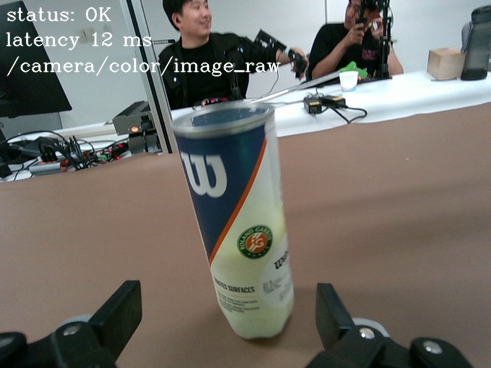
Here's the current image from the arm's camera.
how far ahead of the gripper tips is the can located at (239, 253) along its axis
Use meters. about 0.064 m
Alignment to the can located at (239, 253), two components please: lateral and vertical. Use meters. right: 0.004 m and up: 0.006 m
